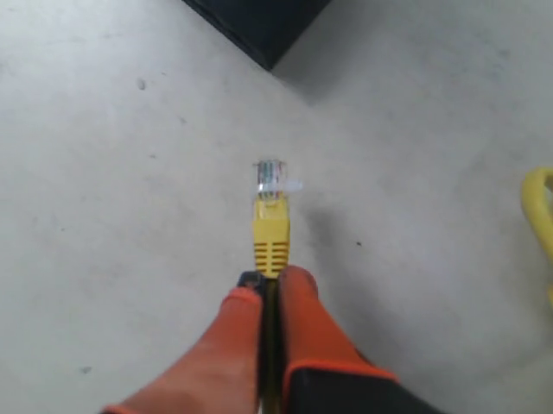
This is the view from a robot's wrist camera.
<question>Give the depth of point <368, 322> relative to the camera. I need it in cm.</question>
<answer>Its depth is about 16.0 centimeters.</answer>
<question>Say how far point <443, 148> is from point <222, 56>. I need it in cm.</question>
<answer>9.1 centimeters or so.</answer>
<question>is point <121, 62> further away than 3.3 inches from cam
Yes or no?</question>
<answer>Yes</answer>
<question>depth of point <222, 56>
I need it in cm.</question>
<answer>Roughly 16.7 centimeters.</answer>
